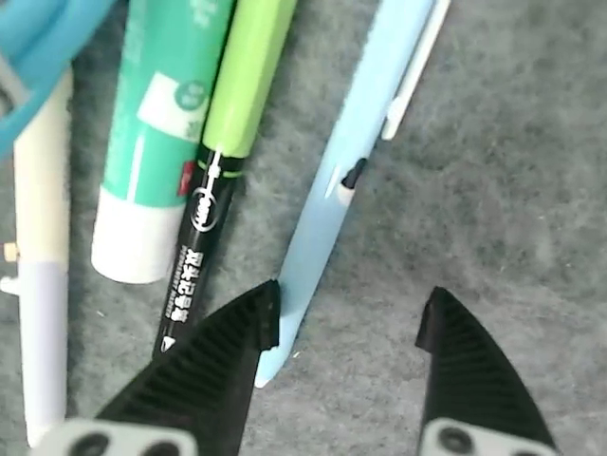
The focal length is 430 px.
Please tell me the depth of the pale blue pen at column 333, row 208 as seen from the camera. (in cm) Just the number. 11.2
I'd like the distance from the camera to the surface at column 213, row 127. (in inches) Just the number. 3.9
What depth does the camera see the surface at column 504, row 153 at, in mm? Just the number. 107
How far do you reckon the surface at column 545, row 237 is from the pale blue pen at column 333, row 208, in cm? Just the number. 5.8
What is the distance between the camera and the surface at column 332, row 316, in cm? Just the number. 12.9
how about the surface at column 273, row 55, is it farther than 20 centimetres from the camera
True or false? false
